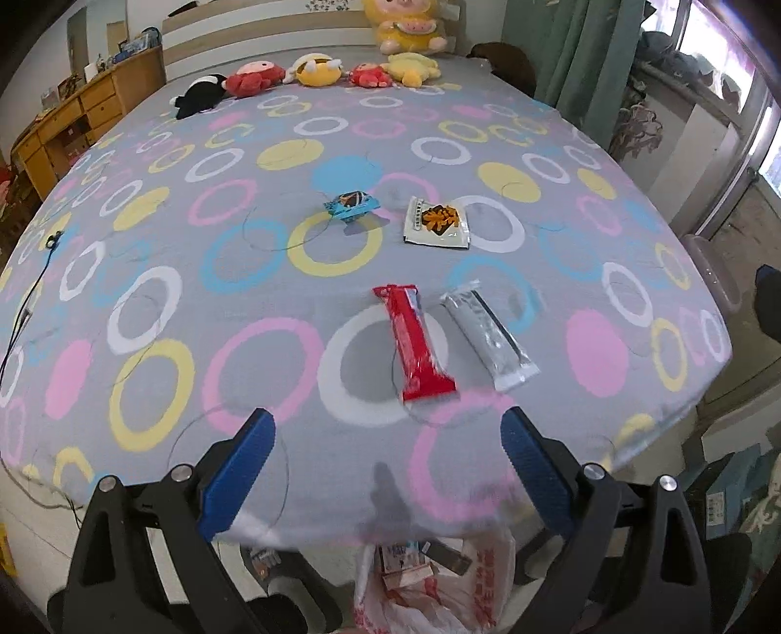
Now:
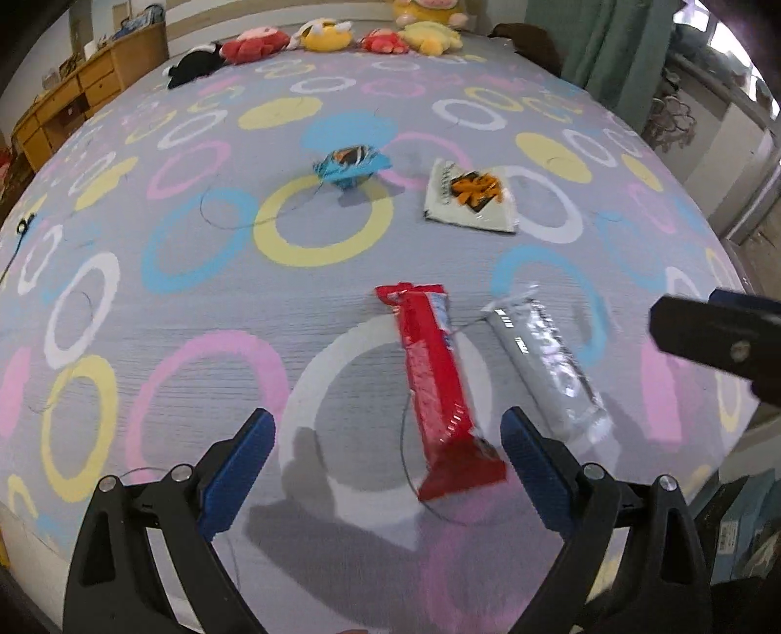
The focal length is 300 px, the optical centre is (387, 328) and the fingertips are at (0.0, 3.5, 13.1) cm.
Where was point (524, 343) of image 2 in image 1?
[467, 317]
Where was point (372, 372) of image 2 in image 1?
[372, 337]
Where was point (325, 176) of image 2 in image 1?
[335, 215]
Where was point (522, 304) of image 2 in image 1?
[467, 294]
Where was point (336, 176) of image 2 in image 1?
[343, 215]
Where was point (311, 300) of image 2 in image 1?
[332, 297]
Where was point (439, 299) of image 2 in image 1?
[413, 293]
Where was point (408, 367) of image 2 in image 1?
[394, 331]
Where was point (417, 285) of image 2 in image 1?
[399, 285]
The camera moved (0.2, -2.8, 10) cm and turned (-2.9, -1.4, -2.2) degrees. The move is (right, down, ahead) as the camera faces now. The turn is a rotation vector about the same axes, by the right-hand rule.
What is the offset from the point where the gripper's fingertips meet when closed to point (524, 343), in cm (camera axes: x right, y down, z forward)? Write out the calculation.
Same point in image 1: (467, 317)
Lens distortion: too large to triangulate
Depth ≈ 15.1 cm
Right of the camera ≈ 7.5 cm
Down from the camera ≈ 0.8 cm
Offset = (right, down, depth) - fingertips = (7.5, 0.8, 15.1) - (0.0, 3.5, 13.1) = (7.5, -2.7, 2.0) cm
Between the fingers? no
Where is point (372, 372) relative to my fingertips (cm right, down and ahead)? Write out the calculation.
Same point in image 1: (372, 337)
Lens distortion: small
Without the rotation = (372, 337) rotated by (2.9, 1.4, 2.2) degrees = (379, 321)
Parallax in y = 321 - 372 = -51 px
Pixels from centre = 321 - 328 = -7 px
Depth = (focal length × move down - pixels from centre × move ahead) / parallax = (300 × (-2.8) - (-7) × 10) / (-51) = (-840 - (-70)) / (-51) = -770 / (-51) = 15.1 cm
Right of the camera = (x - centre x) × depth / focal length = (372 - 387) × 15.1 / 300 = -0.8 cm
Down from the camera = (y - centre y) × depth / focal length = (372 - 328) × 15.1 / 300 = 2.2 cm
Offset = (right, down, depth) - fingertips = (-0.8, 2.2, 15.1) - (0.0, 3.5, 13.1) = (-0.8, -1.3, 2.0) cm
Between the fingers? no
